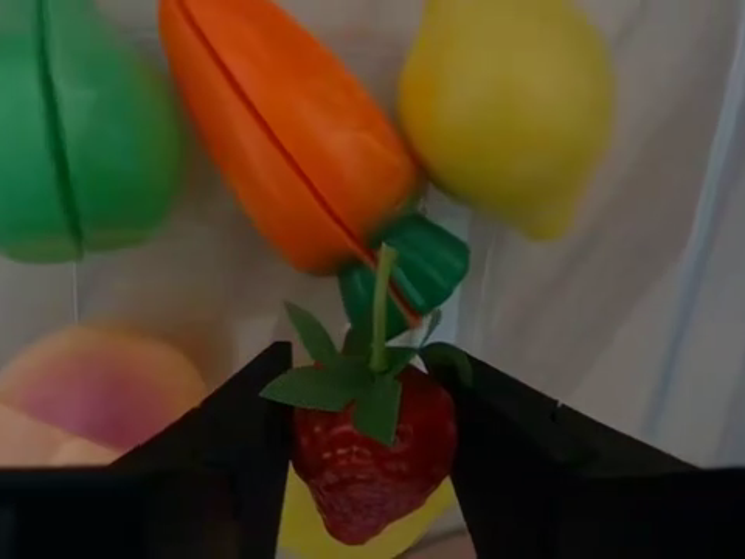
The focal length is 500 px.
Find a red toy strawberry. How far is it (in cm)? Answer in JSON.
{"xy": [370, 457], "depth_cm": 7.8}
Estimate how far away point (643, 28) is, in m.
0.123
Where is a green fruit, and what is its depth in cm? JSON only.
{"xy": [50, 140], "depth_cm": 8.1}
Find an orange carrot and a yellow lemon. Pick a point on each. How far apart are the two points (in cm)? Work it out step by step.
Orange carrot: pixel (281, 126), depth ~ 8.8 cm
Yellow lemon: pixel (509, 107), depth ~ 8.7 cm
Gap in the image plane ~ 4.0 cm
Depth gap = 8.8 - 8.7 = 0.1 cm
Distance = sqrt(gap in the image plane**2 + depth gap**2) = sqrt(4.0**2 + 0.1**2) = 4.0 cm
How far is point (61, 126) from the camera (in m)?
0.082
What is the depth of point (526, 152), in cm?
9.1
